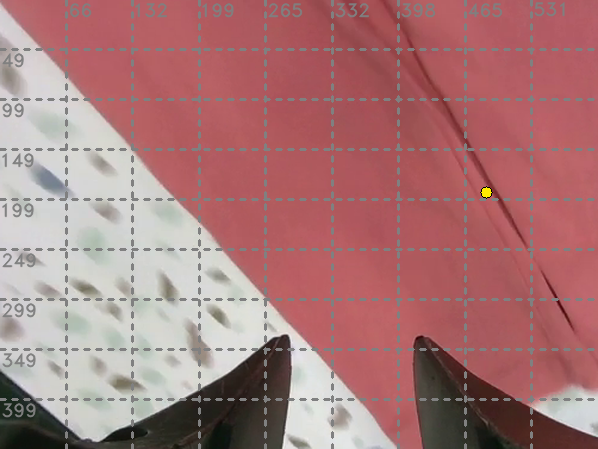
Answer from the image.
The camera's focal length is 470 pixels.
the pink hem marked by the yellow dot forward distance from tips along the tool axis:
9.9cm
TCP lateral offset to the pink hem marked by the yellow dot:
6.5cm to the right
